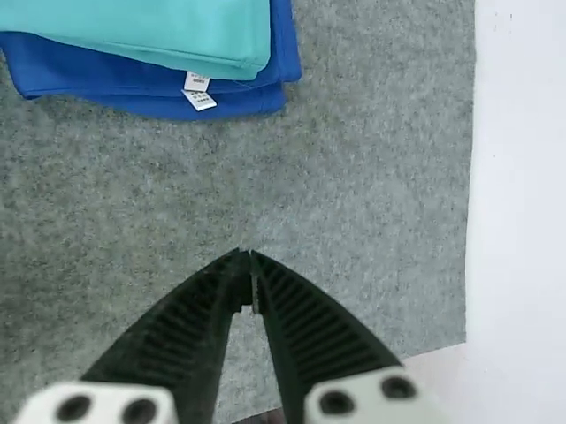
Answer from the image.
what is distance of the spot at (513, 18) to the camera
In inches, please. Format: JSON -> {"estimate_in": 15.1}
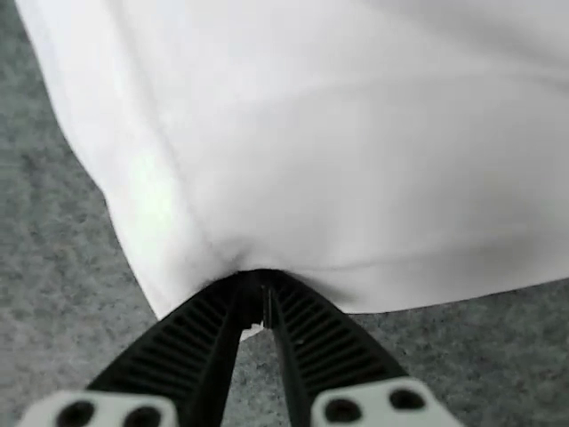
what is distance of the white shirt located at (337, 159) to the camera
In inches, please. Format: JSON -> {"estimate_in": 4.1}
